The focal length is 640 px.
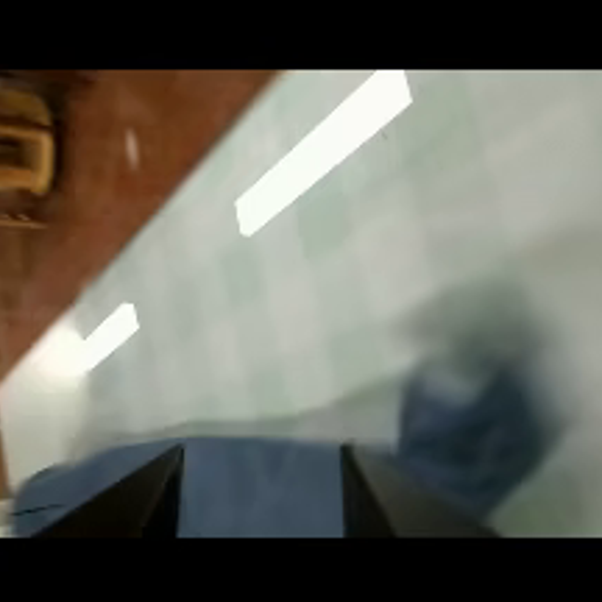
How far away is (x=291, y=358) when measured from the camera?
0.353 meters

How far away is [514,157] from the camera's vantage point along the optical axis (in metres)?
0.243

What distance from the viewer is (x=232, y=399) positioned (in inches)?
15.83

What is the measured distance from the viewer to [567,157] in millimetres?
228

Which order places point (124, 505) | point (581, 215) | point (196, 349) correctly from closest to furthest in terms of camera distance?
point (124, 505), point (581, 215), point (196, 349)

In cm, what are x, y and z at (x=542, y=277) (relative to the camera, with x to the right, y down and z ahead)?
(8.5, -0.8, 23.5)

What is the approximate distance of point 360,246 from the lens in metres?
0.308

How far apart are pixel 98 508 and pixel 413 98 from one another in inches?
8.42

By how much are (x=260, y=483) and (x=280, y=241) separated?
0.144m

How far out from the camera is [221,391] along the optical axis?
41.2cm

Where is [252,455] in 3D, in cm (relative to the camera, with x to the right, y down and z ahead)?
(-3.0, 9.4, 38.3)

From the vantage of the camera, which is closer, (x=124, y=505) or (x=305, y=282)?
(x=124, y=505)

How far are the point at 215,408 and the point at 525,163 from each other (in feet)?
0.835

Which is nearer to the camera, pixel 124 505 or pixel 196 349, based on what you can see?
pixel 124 505

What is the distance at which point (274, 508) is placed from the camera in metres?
0.364

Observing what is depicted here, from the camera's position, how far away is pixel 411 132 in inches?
11.08

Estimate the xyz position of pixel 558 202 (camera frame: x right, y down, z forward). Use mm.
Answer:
(88, -34, 230)

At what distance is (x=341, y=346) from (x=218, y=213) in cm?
13.8

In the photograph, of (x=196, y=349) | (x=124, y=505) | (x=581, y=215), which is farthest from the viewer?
(x=196, y=349)

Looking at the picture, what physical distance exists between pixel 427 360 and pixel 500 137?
0.093 meters

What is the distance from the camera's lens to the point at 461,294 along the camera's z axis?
26.2 centimetres

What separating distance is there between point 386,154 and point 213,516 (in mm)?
261
